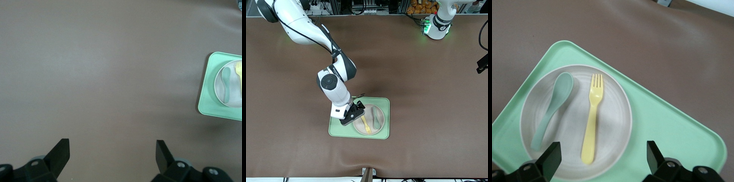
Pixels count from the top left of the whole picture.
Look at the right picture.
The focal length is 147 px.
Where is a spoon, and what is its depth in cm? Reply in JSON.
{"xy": [553, 110], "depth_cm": 25.2}
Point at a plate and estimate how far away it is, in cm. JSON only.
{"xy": [613, 110], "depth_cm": 26.5}
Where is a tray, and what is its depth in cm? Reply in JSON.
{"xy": [662, 129], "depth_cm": 25.9}
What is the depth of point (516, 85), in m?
0.29
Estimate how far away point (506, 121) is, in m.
0.28
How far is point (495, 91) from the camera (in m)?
0.30
